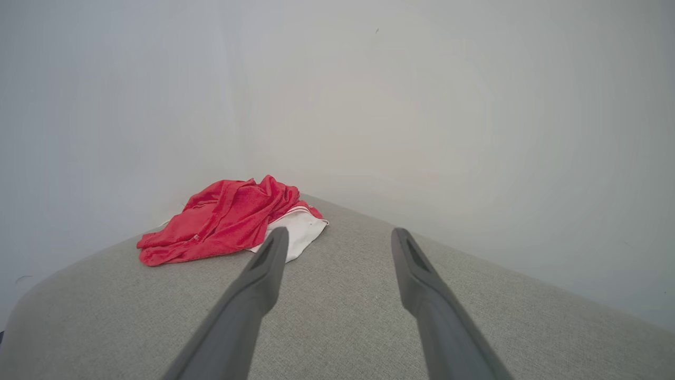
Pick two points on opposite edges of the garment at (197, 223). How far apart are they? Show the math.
Real size ~ 26.6 cm
Edge pixels: (141, 238), (299, 198)
Size in the image = sqrt((299 - 141)**2 + (238 - 198)**2) = 163 px
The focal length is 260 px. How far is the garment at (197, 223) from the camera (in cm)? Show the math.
Distance from the camera = focal length * real size / size in the image = 260 * 26.6 / 163 = 42.4 cm
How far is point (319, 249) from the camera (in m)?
0.396
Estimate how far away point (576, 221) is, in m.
0.447
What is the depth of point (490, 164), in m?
0.501
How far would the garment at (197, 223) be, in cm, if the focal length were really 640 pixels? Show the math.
Distance from the camera = focal length * real size / size in the image = 640 * 26.6 / 163 = 104.4 cm
